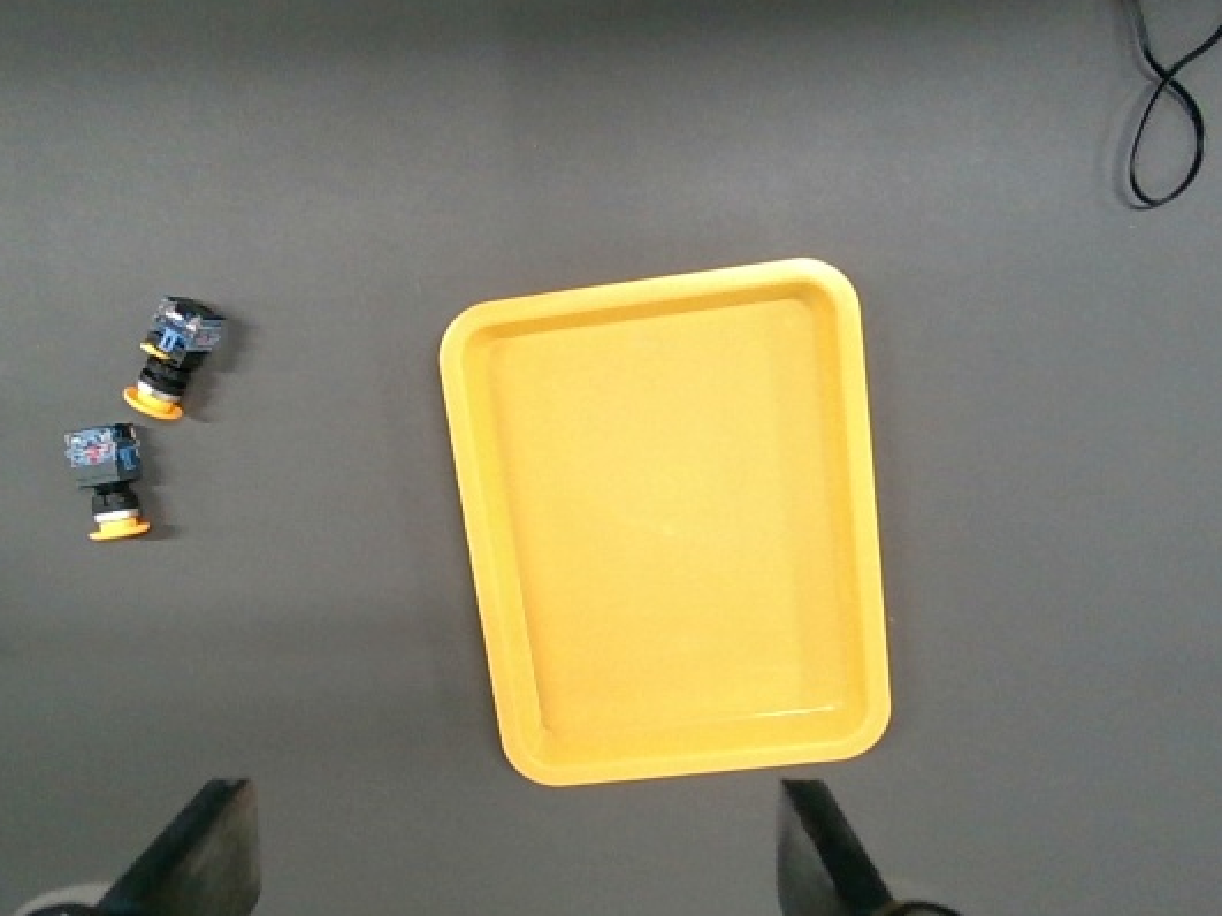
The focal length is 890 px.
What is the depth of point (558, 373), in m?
0.60
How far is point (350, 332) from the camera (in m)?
0.60
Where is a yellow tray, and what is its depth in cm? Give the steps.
Location: (661, 436)
Edge pixels: (643, 281), (698, 771)
Span in pixels = √((698 - 643)² + (771 - 281)²) = 493 px
Real span ≈ 33.2 cm
Distance from the camera = focal length · real span / span in pixels = 890 · 33.2 / 493 = 59.9 cm
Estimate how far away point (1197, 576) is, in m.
0.59
